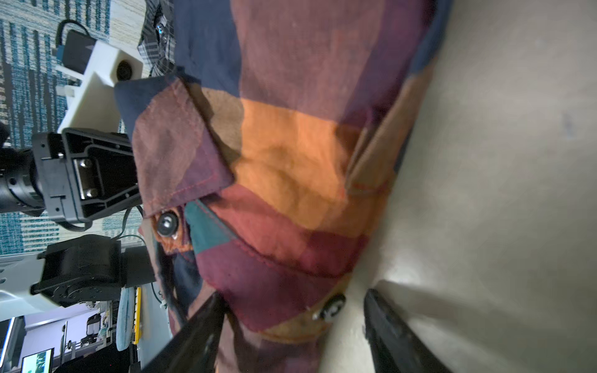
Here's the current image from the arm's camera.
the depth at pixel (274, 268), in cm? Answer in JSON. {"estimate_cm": 7.9}
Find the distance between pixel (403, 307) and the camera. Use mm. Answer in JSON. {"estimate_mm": 88}
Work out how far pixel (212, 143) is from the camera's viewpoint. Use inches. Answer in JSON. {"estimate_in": 3.6}
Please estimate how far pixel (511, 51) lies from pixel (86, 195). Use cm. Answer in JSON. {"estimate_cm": 24.1}
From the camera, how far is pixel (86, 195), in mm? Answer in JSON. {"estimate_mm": 154}
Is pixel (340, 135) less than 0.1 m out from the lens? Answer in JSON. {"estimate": true}
